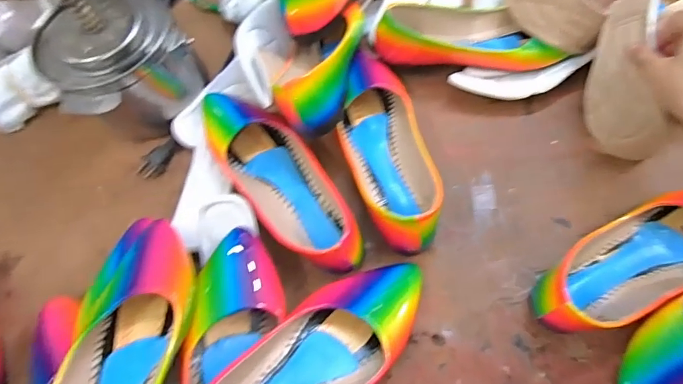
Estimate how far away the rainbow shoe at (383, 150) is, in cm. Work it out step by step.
Edge pixels: (353, 61), (425, 249)
True size across the view ≈ 21.2 cm
Size in pixels = √((425 - 353)² + (249 - 61)²) = 201 px
Focal length ≈ 430 px
Distance from the camera = focal length × true size / size in pixels = 430 × 21.2 / 201 = 45.4 cm
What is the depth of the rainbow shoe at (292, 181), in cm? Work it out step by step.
Edge pixels: (212, 93), (349, 270)
True size across the view ≈ 23.1 cm
Size in pixels = √((349 - 212)² + (270 - 93)²) = 224 px
Distance from the camera = focal length × true size / size in pixels = 430 × 23.1 / 224 = 44.3 cm
